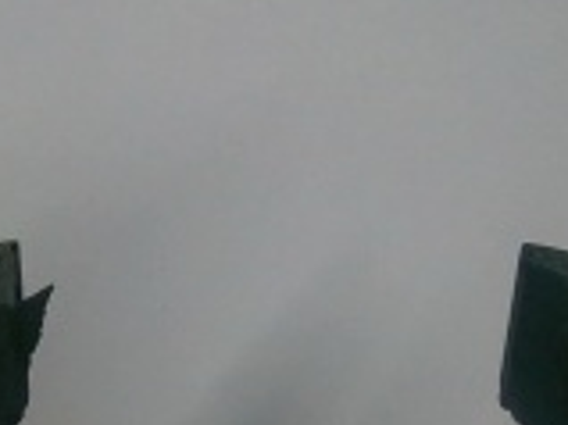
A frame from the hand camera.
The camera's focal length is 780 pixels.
So how far away from us is the surface at (459,194) in this picture in centimetres? A rough figure will do.

That's 21 cm.

What distance separates the surface at (41,76) from the camera in centimetres? A rough figure will do.

It's roughly 21 cm from the lens.

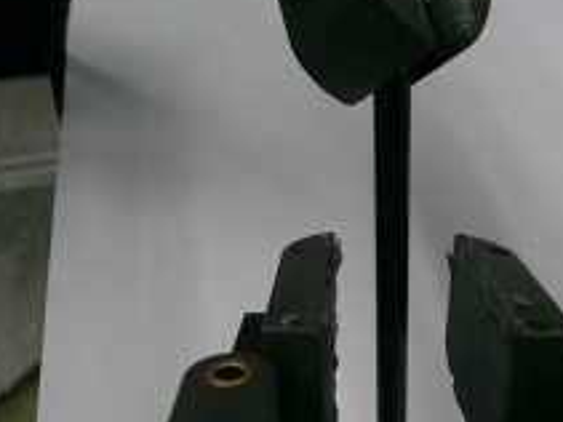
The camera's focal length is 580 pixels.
So how far away from us is the surface at (100,375) in this picture in centimetres? A rough figure will do.

That's 21 cm.

What distance separates the surface at (526,332) from the camera in centimetres? A rough figure will do.

It's roughly 7 cm from the lens.

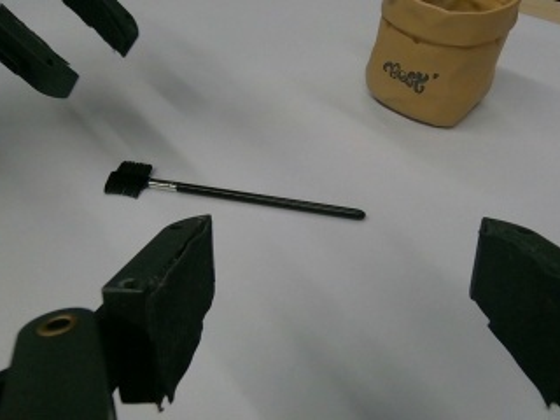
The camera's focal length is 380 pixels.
So how far away from us is the surface at (336,231) in this picture in centimetres? A rough figure will do.

That's 20 cm.

What distance separates the surface at (11,23) from the camera in centimetres? A rough figure will do.

It's roughly 18 cm from the lens.

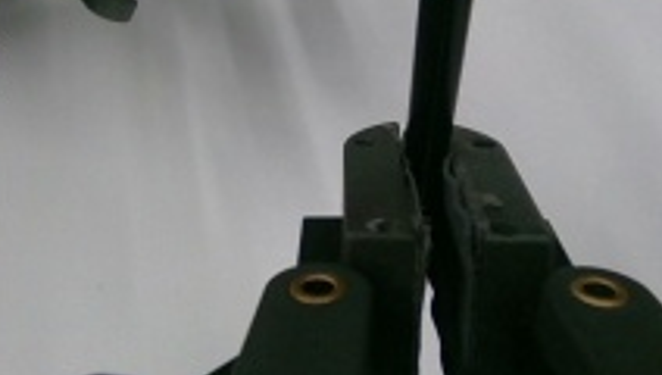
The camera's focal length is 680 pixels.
So how far away from us is the surface at (17,304) in this picture in centimetres? A rough figure will do.

That's 27 cm.

What distance separates the surface at (616,254) from the camera in centimetres? A rough figure will do.

It's roughly 23 cm from the lens.

